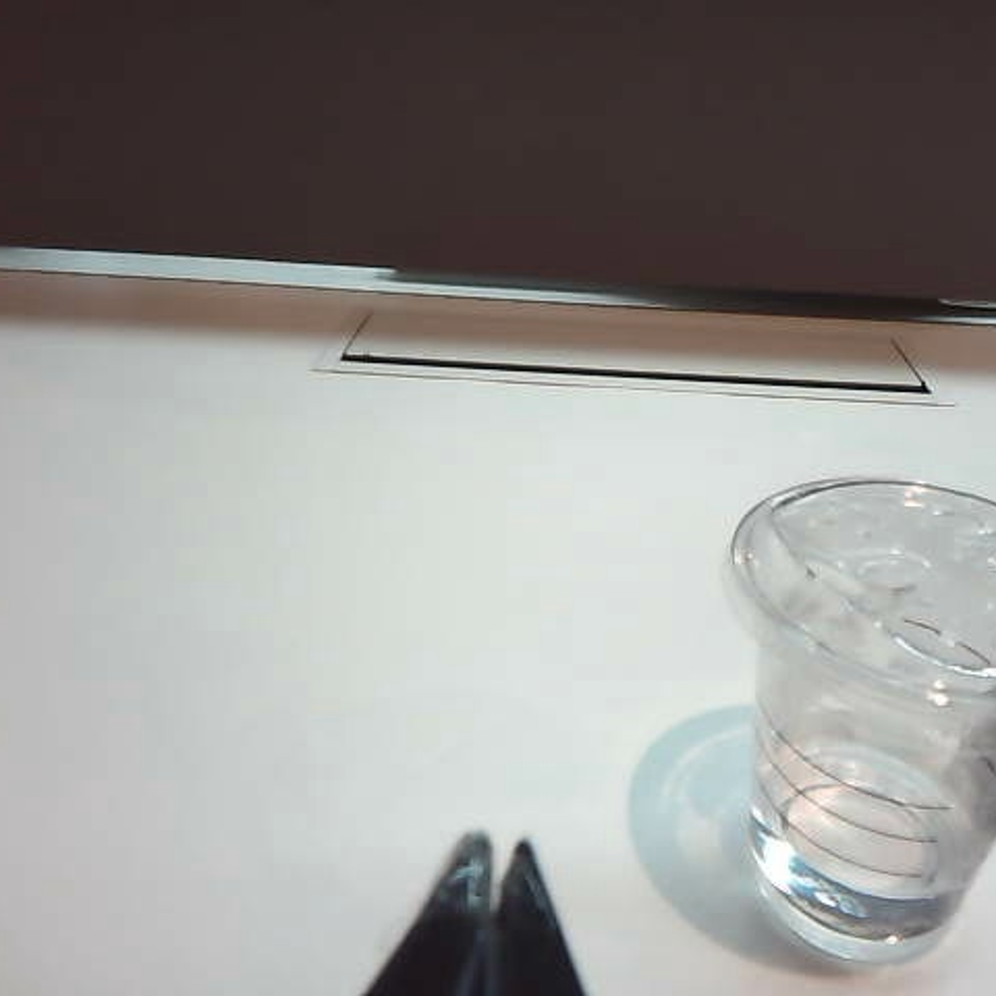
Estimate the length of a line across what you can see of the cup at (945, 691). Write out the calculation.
Real span ~ 11.7 cm
Edges: (933, 486), (958, 903)
Apparent span = sqrt((958 - 933)**2 + (903 - 486)**2) = 418 px
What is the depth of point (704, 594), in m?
0.42
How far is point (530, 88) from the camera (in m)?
0.67
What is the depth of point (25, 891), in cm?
27.4
